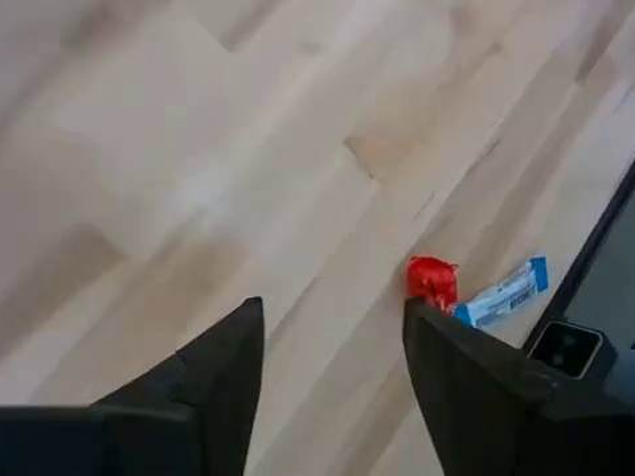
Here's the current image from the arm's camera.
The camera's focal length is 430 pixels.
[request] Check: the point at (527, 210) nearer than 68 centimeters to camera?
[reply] Yes.
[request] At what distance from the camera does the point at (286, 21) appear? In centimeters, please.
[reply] Approximately 26.7 centimeters.
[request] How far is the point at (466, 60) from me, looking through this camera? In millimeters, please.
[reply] 327 millimeters or so.
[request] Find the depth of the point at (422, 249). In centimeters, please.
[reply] Close to 31.6 centimeters.
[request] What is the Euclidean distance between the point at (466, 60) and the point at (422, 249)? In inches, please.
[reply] The distance is about 5.8 inches.
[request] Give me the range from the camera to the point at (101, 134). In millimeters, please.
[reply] 226 millimeters.
